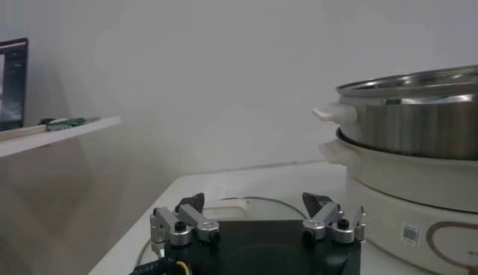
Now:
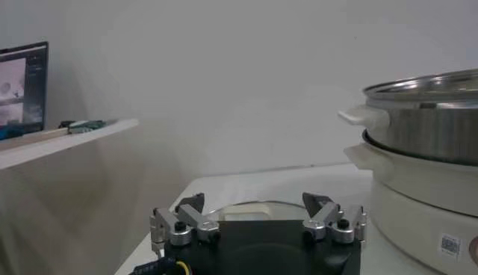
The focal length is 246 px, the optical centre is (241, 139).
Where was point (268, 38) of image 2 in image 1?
[251, 37]
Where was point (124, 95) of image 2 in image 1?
[107, 93]
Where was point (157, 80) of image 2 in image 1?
[140, 78]
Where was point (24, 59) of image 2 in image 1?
[3, 55]
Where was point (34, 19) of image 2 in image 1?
[13, 15]
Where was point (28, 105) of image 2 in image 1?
[7, 103]
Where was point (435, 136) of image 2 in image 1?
[396, 130]
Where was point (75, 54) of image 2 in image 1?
[57, 52]
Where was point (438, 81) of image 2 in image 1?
[409, 80]
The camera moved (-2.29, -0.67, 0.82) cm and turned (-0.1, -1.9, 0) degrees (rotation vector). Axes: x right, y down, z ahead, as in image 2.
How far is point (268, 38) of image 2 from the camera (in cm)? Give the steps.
Match in image 1: (251, 37)
Lens distortion: small
With the camera's turn undone = (251, 37) rotated by (0.1, 1.9, 0) degrees = (259, 36)
Parallax in x = 259 − 268 = -9 px, too small to triangulate
Depth ≈ 62.9 cm
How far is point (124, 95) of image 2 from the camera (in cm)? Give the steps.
Match in image 1: (107, 93)
Lens distortion: small
With the camera's turn undone = (107, 93) rotated by (0.1, 1.9, 0) degrees = (117, 93)
Parallax in x = 117 − 124 = -7 px, too small to triangulate
Depth ≈ 72.0 cm
